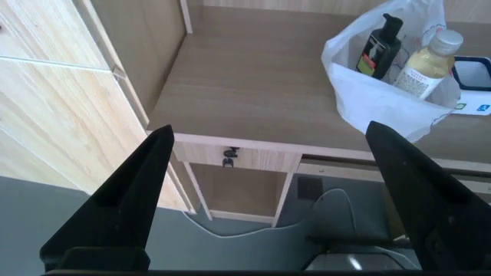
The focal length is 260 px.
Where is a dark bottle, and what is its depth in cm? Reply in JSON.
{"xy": [382, 47], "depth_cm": 51.4}
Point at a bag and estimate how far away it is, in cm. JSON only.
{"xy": [370, 100], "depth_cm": 43.5}
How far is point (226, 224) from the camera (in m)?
1.108
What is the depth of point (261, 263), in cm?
102.0
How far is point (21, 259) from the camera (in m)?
1.057
